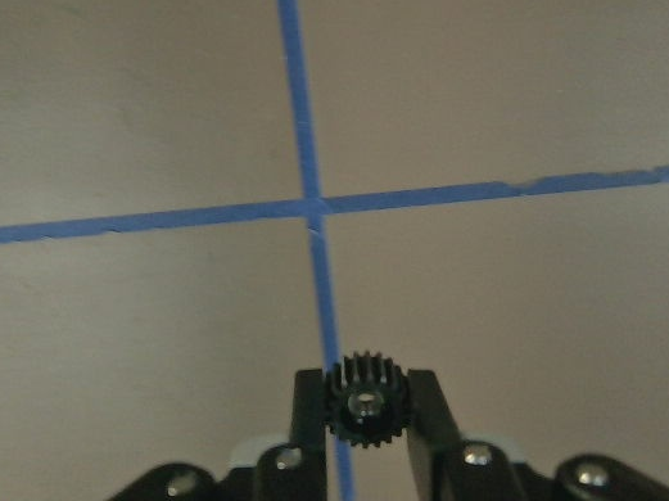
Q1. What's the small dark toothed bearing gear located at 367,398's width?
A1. 19 mm

